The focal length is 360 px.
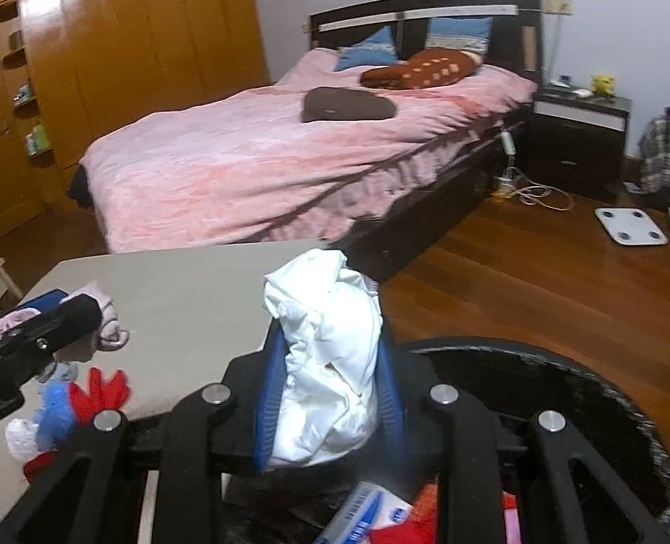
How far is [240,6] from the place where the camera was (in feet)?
9.054

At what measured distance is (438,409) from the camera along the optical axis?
0.075 m

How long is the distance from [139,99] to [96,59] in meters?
0.579

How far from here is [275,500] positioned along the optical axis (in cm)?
21.8

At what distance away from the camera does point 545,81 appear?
4.997 feet

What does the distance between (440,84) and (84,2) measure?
2930 millimetres

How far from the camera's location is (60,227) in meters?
2.265

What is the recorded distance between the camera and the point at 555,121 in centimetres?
133.5

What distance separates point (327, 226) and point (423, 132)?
46.6 cm

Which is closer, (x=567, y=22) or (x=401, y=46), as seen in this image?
(x=567, y=22)

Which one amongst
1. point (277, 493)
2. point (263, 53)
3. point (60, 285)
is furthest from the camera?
point (263, 53)

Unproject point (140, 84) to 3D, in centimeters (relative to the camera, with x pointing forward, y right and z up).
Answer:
(251.3, -171.3, 160.3)

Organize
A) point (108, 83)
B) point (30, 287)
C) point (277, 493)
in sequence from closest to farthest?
point (277, 493)
point (30, 287)
point (108, 83)

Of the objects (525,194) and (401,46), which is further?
(401,46)

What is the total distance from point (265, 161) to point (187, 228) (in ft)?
0.864

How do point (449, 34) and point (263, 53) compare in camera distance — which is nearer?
point (449, 34)

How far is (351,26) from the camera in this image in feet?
7.299

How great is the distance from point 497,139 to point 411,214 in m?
0.656

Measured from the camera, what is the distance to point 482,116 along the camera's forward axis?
4.127 feet

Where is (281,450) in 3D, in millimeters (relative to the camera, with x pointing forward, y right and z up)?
(88, -14, -48)

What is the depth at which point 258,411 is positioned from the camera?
0.251ft

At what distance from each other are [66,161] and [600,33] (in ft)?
12.617

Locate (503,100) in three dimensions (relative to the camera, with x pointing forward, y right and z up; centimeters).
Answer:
(136.9, 76.9, 75.6)
